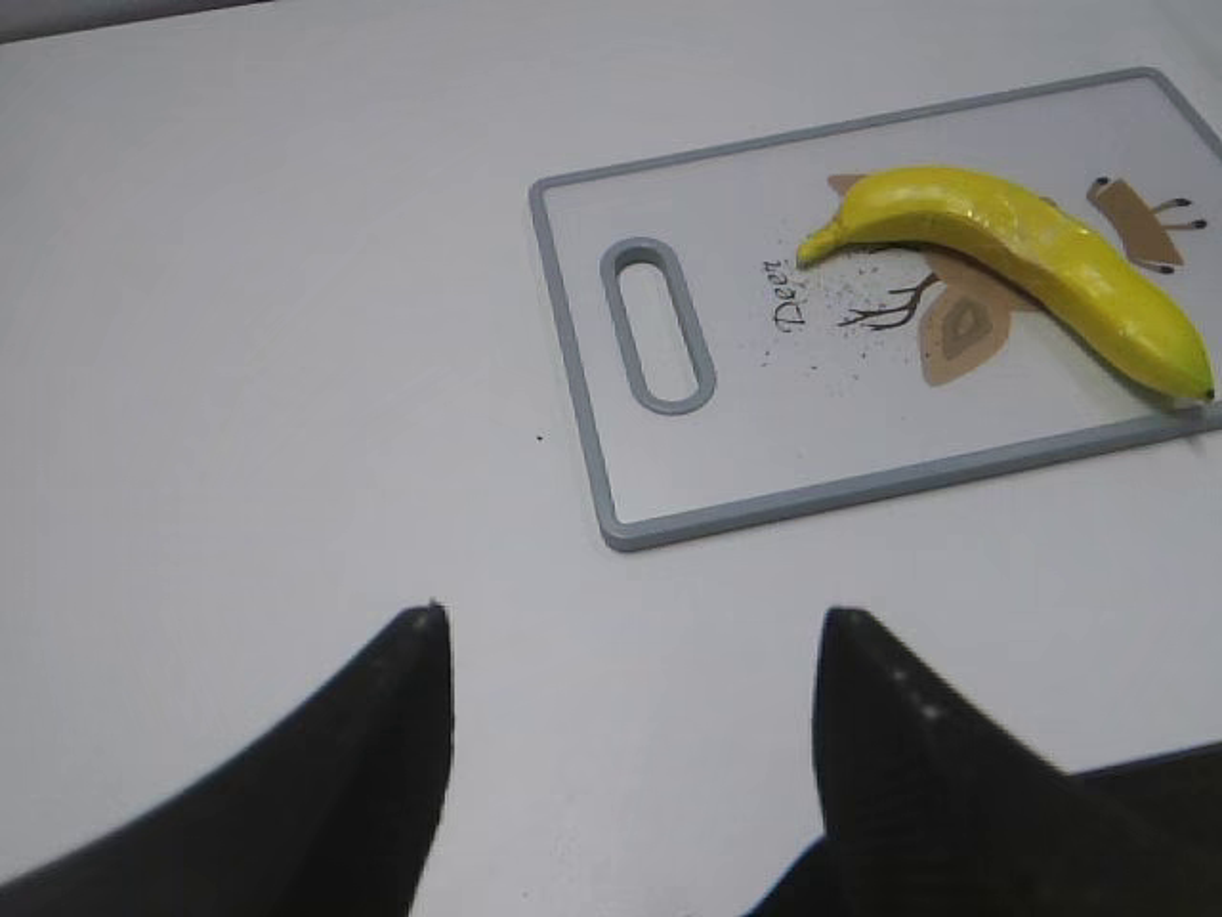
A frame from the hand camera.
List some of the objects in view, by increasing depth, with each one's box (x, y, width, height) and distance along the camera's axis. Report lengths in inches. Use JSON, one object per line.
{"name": "white cutting board", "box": [531, 69, 691, 481], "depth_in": 16.1}
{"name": "yellow banana", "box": [796, 166, 418, 233], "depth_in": 16.2}

